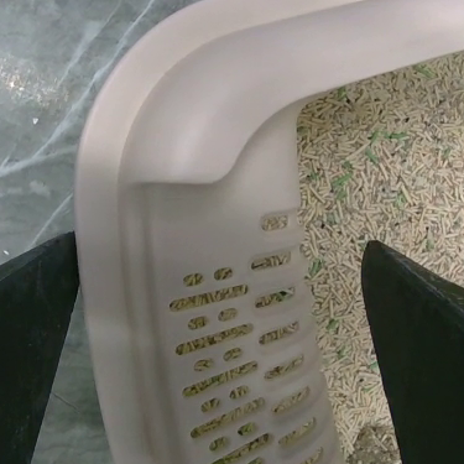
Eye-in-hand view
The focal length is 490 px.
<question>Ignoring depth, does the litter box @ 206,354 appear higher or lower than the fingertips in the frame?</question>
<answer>The litter box @ 206,354 is lower in the frame.</answer>
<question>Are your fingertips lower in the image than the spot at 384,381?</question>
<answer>No.</answer>
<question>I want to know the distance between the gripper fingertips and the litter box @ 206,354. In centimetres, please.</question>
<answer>3.1 centimetres in a straight line.</answer>
